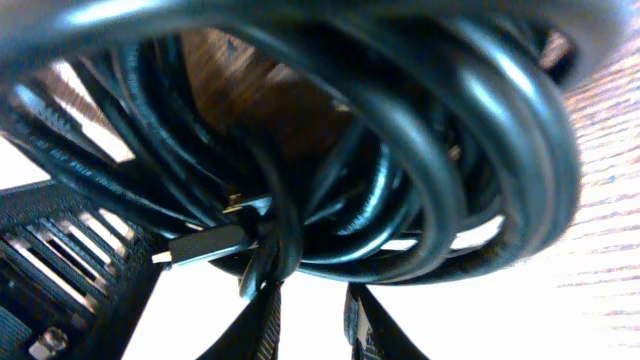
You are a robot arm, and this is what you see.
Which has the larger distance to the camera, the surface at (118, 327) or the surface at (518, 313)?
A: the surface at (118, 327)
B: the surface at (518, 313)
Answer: B
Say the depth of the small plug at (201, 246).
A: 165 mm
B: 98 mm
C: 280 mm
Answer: B
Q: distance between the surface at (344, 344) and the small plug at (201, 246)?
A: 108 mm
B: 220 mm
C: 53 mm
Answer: A
